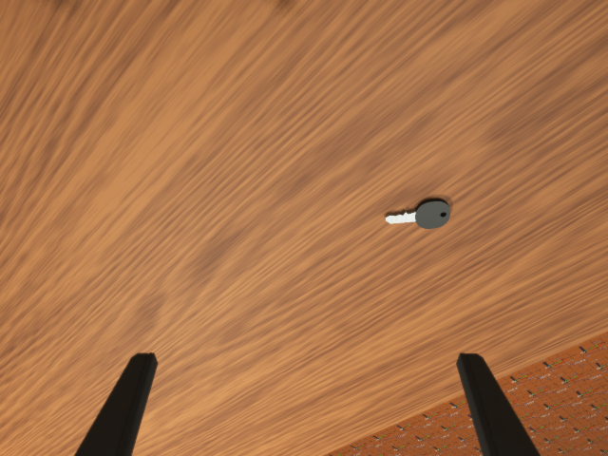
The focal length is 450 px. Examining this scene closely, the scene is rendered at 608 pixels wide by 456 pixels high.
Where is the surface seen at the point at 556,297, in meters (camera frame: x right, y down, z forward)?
(0.194, 0.054, 0.347)

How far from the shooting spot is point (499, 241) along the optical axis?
31.2 centimetres

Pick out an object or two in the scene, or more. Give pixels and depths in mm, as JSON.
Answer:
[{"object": "key", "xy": [425, 214], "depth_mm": 294}]

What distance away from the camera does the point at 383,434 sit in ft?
7.66

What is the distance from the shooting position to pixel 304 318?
367mm

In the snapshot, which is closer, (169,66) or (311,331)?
(169,66)

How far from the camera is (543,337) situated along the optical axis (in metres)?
0.38

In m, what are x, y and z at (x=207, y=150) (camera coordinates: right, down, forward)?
(-0.058, -0.047, 0.271)

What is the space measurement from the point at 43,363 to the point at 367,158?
0.35m

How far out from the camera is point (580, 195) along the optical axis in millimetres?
287

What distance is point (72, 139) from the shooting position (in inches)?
10.55

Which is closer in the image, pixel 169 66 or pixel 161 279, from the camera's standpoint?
pixel 169 66

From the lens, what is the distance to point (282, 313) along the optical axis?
1.194 ft

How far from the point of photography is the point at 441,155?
0.888 feet

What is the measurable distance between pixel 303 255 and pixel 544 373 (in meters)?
2.05

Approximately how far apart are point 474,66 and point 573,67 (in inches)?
2.04

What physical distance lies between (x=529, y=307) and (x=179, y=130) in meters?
0.29
